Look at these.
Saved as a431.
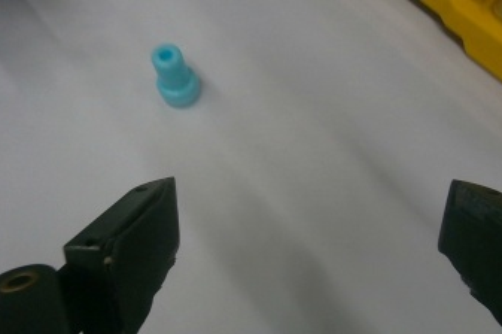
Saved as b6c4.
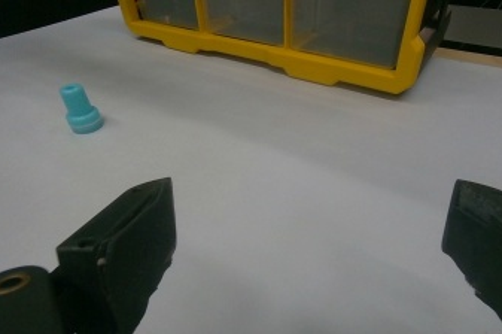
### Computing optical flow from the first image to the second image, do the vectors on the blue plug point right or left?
left

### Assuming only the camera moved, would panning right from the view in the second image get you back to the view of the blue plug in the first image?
no

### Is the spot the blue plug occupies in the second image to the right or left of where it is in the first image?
left

